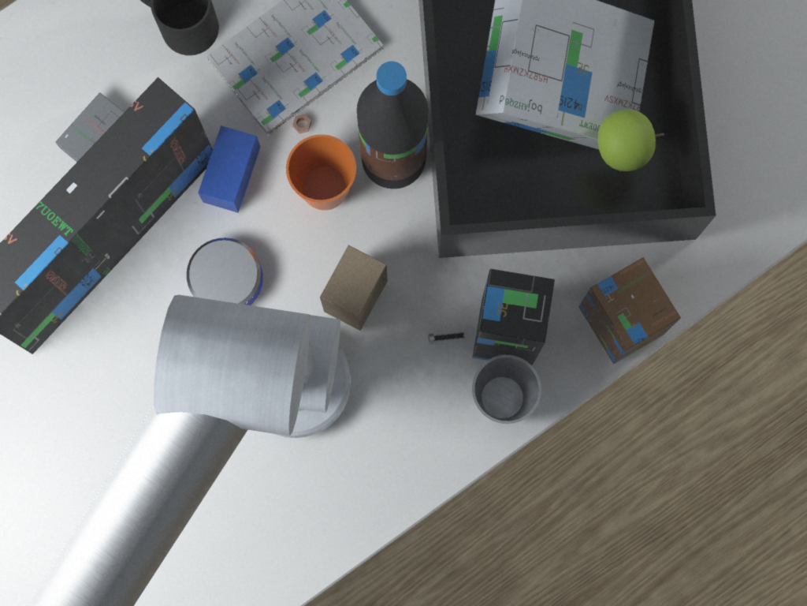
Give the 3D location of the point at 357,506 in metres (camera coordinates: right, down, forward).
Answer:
(-0.052, 0.230, 1.782)

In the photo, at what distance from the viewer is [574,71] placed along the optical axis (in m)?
1.76

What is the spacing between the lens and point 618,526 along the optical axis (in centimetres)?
262.6

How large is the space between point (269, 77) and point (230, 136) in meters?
0.10

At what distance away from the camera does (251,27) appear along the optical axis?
1.87m

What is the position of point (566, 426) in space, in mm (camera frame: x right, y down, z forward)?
(274, 207, 2656)

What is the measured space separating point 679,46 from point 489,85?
0.23 m

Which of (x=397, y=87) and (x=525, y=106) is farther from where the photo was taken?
(x=525, y=106)

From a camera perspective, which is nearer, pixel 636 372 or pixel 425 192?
pixel 425 192

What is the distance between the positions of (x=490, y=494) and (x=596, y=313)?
0.94 metres

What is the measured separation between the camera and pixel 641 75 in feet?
5.93

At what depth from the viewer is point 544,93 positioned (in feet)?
5.70

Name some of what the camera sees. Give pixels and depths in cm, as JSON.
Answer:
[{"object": "box", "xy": [354, 287], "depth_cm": 172.9}, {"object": "bottle", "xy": [392, 128], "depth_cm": 164.1}]

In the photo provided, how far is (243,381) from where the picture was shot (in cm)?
119.5

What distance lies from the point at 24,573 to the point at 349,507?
0.37 m

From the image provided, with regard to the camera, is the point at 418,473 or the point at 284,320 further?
the point at 418,473

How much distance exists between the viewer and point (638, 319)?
5.573ft

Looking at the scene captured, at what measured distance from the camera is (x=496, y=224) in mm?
1716
